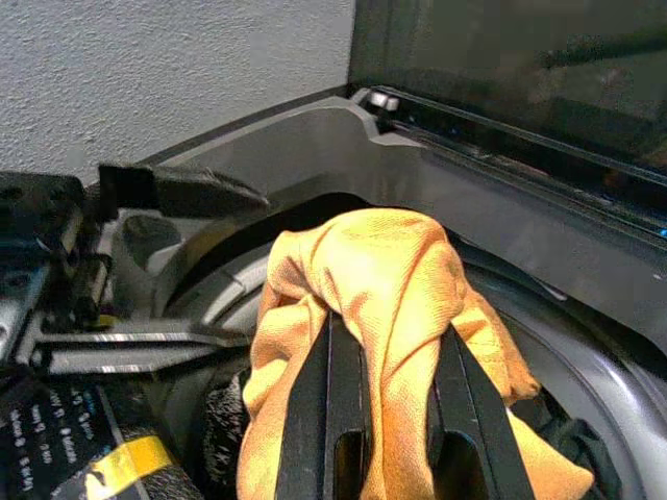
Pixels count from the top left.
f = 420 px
- Is the spot at (230, 72) more than 200 mm from where the picture was taken?
- yep
- What's the depth of the spot at (395, 477) in this frame? A rough figure will do.
- 77 mm
- In this image, which is closer: the spot at (82, 85) or the spot at (214, 289)?
- the spot at (82, 85)
- What's the spatial distance between the spot at (230, 72) and the spot at (22, 456)? A rough figure will do.
- 310 mm
- Camera-to-spot at (41, 203) range? A rough figure will do.
- 141 mm
- Checking: how far is the spot at (22, 456) from my camera right now? A rough figure will do.
- 130 mm
